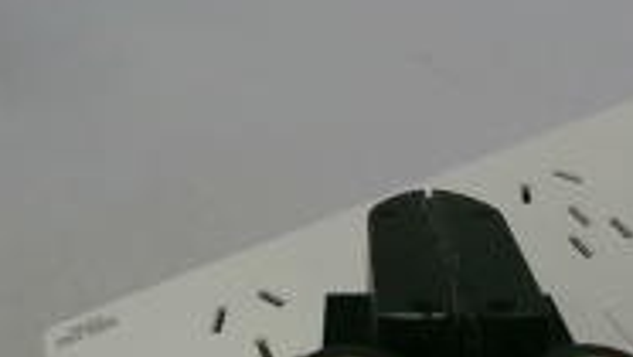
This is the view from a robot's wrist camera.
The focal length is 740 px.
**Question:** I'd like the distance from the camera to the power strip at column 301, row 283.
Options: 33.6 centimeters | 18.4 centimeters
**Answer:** 18.4 centimeters

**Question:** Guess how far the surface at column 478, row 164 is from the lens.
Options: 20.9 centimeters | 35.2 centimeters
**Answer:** 20.9 centimeters

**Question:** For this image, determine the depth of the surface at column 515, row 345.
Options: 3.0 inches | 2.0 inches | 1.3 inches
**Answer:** 3.0 inches

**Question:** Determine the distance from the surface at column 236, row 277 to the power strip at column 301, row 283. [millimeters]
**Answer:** 17 millimeters.

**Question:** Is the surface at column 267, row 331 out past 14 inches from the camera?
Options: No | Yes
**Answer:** No

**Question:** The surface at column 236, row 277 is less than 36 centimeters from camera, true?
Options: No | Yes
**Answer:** Yes

